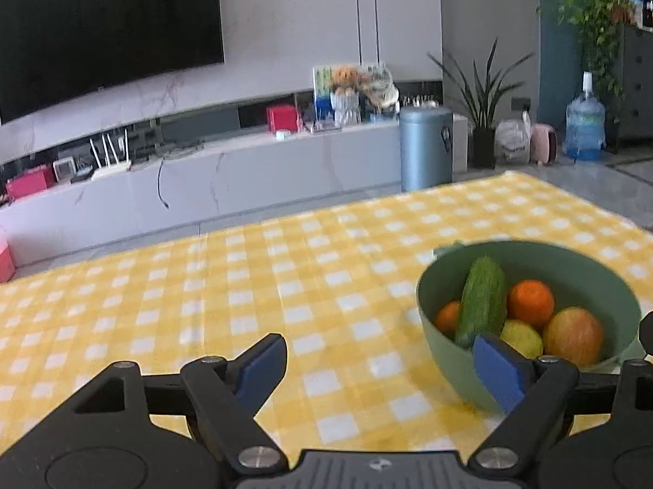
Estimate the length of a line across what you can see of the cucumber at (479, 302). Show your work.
True size ≈ 3.6 cm
Opposite edges: (461, 300), (506, 307)
Apparent size = √((506 − 461)² + (307 − 300)²) = 46 px
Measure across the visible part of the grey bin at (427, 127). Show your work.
True size ≈ 23.4 cm
Opposite edges: (401, 149), (452, 149)
Apparent size = 452 − 401 = 51 px
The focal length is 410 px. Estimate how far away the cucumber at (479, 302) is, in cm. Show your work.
Depth = focal length × true size / apparent size = 410 × 3.6 / 46 = 32.1 cm
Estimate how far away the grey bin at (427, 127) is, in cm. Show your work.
Depth = focal length × true size / apparent size = 410 × 23.4 / 51 = 188.1 cm
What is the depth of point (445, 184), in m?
1.873
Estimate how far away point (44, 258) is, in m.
1.440
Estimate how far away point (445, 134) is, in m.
1.762
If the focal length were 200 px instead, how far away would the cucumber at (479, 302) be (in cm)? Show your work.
Depth = focal length × true size / apparent size = 200 × 3.6 / 46 = 15.7 cm
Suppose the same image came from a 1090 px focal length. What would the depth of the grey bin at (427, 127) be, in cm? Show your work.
Depth = focal length × true size / apparent size = 1090 × 23.4 / 51 = 500.1 cm
